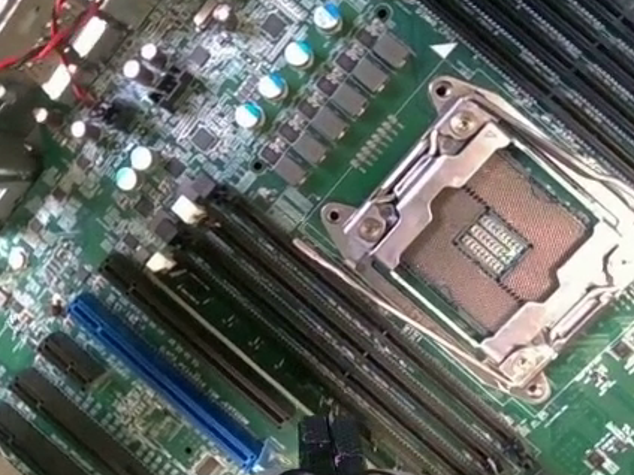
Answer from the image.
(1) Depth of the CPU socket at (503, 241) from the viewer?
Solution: 0.205m
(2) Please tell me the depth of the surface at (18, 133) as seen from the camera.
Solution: 0.215m
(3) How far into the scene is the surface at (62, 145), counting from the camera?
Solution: 0.218m
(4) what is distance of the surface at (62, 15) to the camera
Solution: 0.196m
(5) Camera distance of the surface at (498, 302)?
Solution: 0.204m
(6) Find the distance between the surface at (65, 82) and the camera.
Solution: 0.200m
